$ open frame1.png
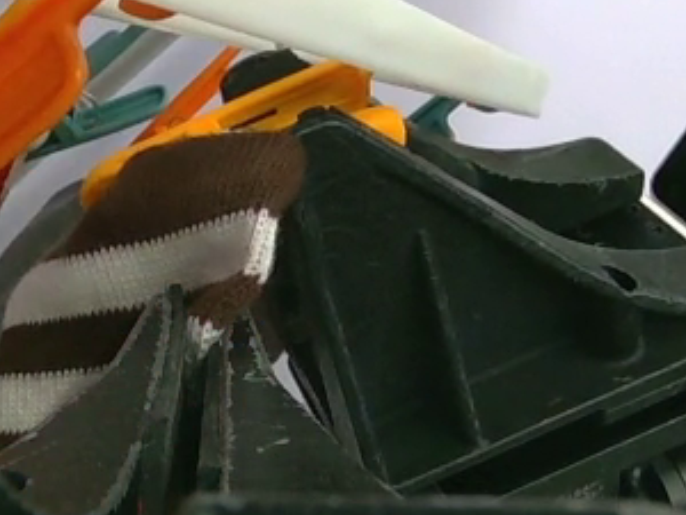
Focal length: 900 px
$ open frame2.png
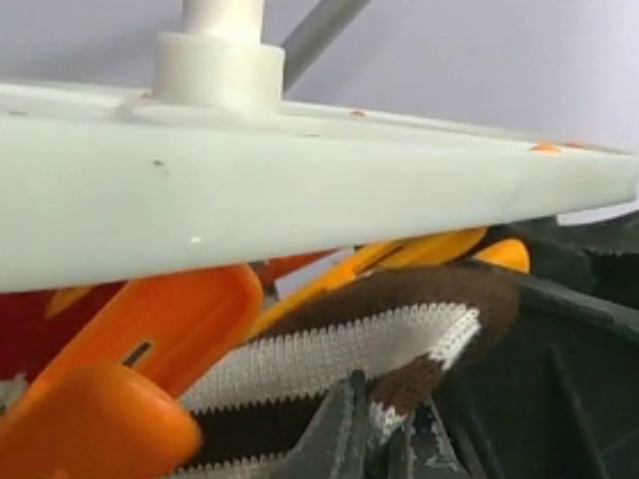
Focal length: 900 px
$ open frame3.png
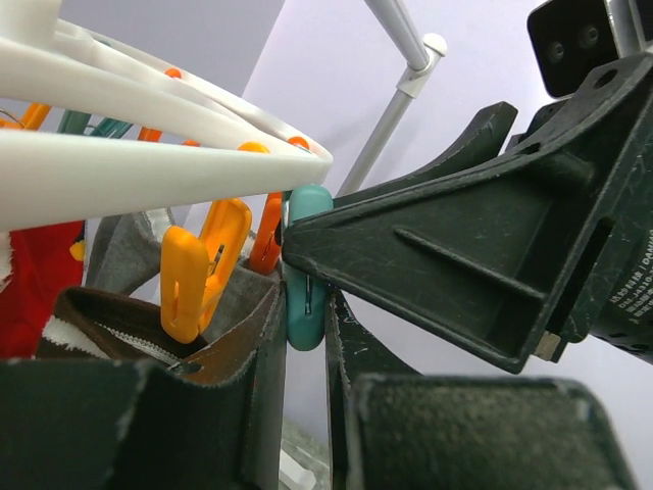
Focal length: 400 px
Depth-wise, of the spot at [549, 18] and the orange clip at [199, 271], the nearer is the orange clip at [199, 271].
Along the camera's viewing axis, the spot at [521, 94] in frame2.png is 66.3 cm out.
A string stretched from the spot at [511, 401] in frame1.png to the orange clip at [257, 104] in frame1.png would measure 8.1 cm.
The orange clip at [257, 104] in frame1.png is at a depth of 17.2 cm.
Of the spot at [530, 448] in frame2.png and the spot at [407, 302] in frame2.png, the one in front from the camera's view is the spot at [407, 302] in frame2.png.
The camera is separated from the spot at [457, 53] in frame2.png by 66.5 cm.
